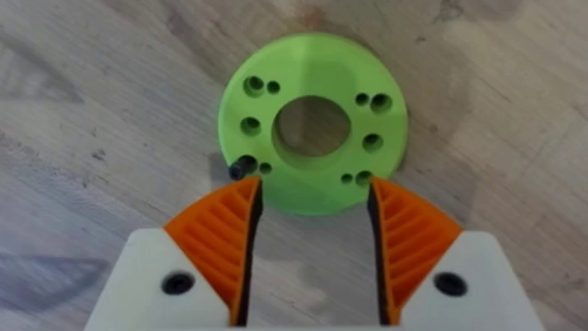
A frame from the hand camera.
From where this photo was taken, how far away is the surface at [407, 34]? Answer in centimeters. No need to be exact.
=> 19
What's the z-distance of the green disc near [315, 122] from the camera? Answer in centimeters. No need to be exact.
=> 21
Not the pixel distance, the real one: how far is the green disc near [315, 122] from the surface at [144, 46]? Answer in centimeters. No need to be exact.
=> 9
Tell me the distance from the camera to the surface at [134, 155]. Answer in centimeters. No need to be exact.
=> 23
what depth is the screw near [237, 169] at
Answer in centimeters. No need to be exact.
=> 21
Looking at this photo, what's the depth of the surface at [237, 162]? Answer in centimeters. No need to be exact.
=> 20
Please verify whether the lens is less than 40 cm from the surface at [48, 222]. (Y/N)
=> Y
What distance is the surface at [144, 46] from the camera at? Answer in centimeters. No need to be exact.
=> 20
